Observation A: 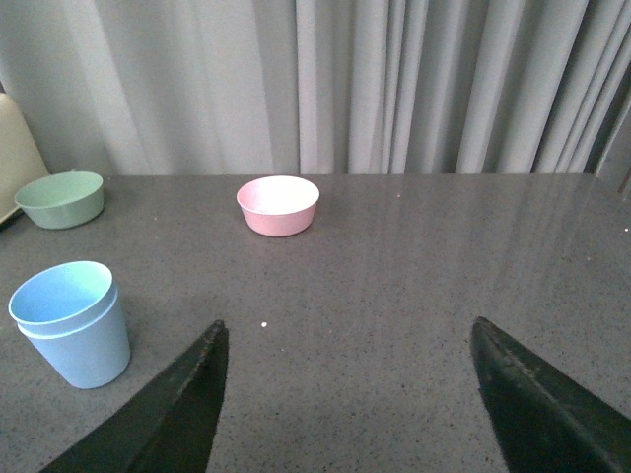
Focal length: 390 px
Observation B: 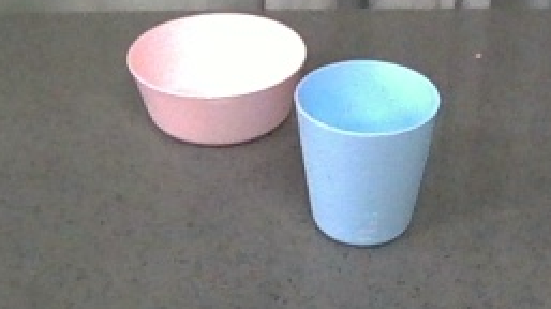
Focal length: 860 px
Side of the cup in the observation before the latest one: left.
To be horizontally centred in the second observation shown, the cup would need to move left.
